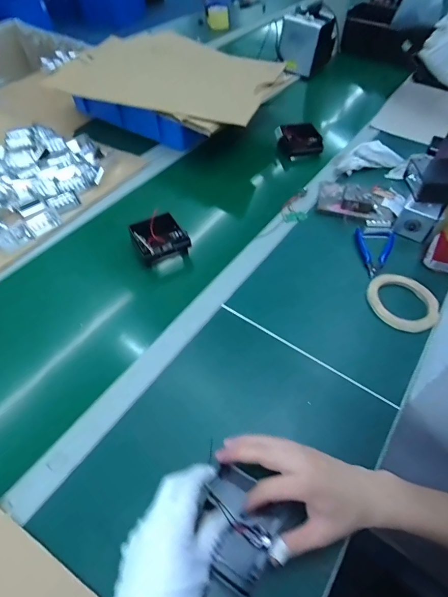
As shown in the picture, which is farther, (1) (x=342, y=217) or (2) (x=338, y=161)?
(2) (x=338, y=161)

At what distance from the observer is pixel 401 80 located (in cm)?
120.6

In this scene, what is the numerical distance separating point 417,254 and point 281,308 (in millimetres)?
281

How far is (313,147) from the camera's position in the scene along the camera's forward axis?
0.86 meters

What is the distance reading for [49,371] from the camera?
0.98m

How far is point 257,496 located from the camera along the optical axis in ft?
1.24

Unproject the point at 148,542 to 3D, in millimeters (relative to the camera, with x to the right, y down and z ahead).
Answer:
(-70, 227, 327)

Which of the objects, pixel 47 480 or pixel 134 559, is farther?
pixel 47 480

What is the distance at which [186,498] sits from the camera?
1.120 ft

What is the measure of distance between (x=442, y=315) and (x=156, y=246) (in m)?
0.50

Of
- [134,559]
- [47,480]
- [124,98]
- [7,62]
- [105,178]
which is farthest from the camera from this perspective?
[7,62]

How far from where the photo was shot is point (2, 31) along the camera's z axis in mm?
1506

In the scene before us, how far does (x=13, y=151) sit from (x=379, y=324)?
2.869 ft

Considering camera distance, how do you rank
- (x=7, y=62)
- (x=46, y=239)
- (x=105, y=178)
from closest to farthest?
(x=46, y=239), (x=105, y=178), (x=7, y=62)

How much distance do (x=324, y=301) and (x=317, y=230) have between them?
6.30 inches

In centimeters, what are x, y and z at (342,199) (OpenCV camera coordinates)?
(24.2, -20.4, 72.1)

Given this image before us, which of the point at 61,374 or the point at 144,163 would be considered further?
the point at 61,374

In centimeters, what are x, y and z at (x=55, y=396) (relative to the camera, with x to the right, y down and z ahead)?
(-47.1, 27.4, 98.4)

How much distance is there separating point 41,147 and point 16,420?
0.68m

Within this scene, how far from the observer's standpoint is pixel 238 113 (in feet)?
2.87

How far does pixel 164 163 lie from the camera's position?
79.3 cm

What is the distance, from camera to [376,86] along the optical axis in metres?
1.34

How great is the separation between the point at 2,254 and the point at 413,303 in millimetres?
721
